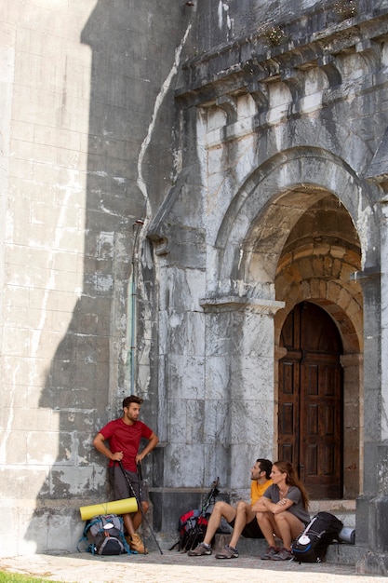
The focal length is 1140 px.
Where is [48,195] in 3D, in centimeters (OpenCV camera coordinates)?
(-152, -101, 1193)

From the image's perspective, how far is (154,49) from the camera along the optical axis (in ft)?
42.4

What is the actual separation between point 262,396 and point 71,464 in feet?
7.33

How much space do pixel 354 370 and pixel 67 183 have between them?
5.56m

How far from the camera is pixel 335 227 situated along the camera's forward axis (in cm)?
1498

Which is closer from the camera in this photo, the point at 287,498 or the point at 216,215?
the point at 287,498

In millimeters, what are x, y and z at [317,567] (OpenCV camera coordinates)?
(1089, 2427, 10016)

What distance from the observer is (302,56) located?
37.5 ft

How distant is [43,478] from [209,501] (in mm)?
1810

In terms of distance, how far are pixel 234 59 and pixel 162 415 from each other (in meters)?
3.95

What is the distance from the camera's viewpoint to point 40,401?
1162 centimetres

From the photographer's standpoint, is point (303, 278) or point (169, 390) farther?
point (303, 278)

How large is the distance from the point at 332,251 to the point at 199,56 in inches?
144

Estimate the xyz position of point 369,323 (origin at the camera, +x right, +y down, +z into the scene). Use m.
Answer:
(1.60, 0.29, 10.35)

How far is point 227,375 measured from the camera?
12.4 meters

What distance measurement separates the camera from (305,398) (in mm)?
15508

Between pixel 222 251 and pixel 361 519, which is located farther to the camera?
pixel 222 251

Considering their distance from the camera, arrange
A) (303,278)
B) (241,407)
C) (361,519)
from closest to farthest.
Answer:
(361,519) < (241,407) < (303,278)

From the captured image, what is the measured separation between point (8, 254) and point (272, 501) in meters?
3.62

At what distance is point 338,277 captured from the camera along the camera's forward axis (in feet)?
50.4

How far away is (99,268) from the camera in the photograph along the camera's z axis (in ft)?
40.1

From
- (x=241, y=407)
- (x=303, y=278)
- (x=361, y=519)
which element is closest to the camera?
(x=361, y=519)

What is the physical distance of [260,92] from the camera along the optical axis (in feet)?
39.4
